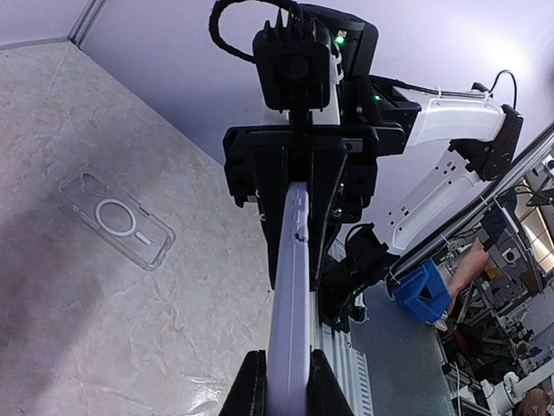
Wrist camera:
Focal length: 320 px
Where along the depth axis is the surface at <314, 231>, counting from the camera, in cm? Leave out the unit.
15.5
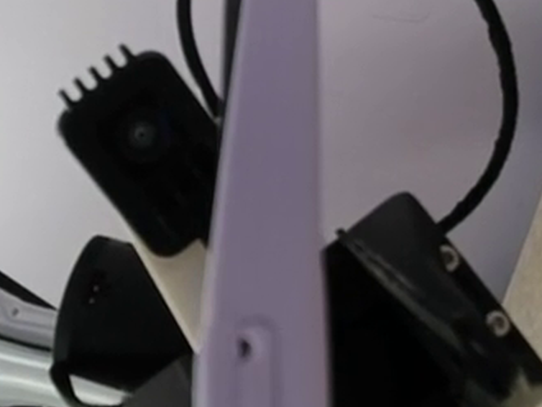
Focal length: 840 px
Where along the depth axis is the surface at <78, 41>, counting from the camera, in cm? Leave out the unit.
78.1
